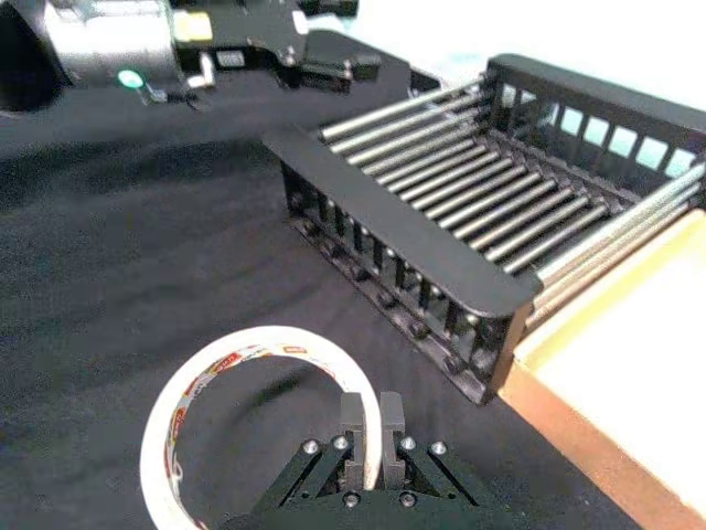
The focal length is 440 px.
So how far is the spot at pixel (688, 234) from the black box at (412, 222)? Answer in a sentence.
distance from the spot at pixel (688, 234) to the black box at (412, 222) is roughly 0.220 m
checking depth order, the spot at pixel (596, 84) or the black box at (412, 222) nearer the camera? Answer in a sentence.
Of the spot at pixel (596, 84) and the black box at (412, 222), the one in front from the camera's view is the black box at (412, 222).
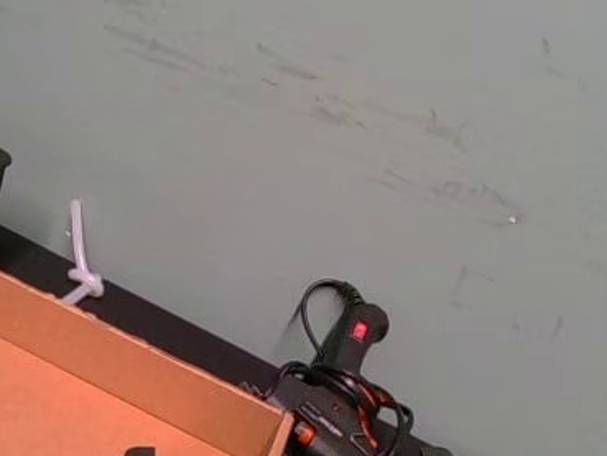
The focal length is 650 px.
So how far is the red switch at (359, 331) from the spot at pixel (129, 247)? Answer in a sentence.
distance from the red switch at (359, 331) to the spot at pixel (129, 247) is roughly 0.172 m
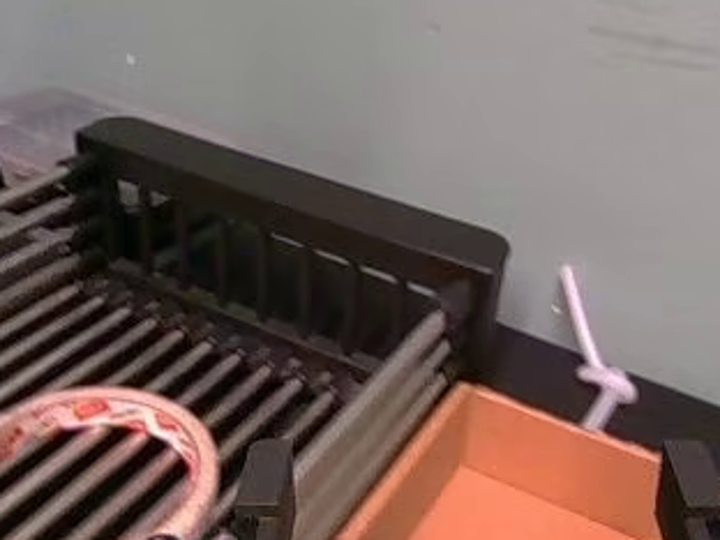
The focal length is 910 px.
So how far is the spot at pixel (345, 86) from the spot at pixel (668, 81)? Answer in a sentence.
distance from the spot at pixel (345, 86) to the spot at pixel (668, 81) is roughly 0.169 m
